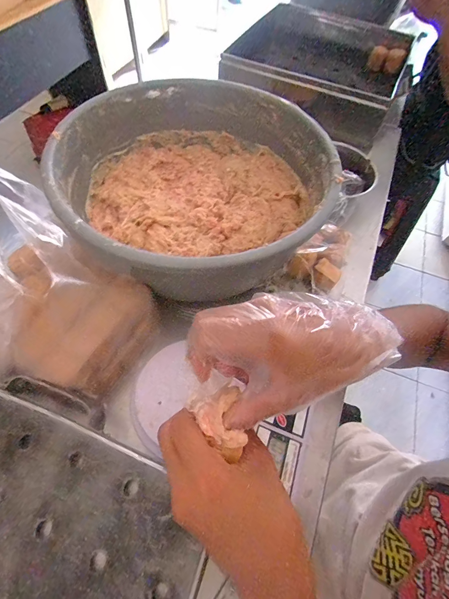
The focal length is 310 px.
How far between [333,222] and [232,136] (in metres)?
0.233

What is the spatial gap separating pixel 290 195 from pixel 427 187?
959mm

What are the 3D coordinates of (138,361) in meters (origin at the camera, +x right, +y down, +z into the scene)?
(-0.116, 0.084, 0.415)

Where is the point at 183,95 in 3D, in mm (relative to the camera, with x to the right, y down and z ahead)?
(-67, -336, 506)

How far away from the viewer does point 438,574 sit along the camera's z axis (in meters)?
0.272

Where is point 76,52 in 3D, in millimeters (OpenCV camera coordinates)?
(-692, -1151, 1433)

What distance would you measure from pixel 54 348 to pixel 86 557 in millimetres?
210

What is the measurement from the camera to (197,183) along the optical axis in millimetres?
498

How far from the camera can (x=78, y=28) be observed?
1.365 metres

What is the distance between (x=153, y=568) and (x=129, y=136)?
1.907 ft

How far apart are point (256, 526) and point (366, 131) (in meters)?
0.844

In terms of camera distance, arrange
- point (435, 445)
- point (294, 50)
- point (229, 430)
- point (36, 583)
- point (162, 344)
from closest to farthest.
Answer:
1. point (229, 430)
2. point (36, 583)
3. point (162, 344)
4. point (294, 50)
5. point (435, 445)

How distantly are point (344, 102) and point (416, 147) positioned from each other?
1.562 feet

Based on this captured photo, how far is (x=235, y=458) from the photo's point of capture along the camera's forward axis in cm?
21.8

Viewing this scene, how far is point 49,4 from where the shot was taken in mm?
1224

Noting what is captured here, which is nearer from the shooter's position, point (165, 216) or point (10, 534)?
point (10, 534)

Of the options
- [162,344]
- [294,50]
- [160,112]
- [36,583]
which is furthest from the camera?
[294,50]

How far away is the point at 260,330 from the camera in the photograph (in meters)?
0.204

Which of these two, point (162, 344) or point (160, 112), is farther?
point (160, 112)

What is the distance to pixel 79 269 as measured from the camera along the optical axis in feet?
0.952

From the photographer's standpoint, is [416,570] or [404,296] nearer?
[416,570]

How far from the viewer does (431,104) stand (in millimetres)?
786

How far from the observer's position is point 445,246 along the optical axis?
1.735 meters
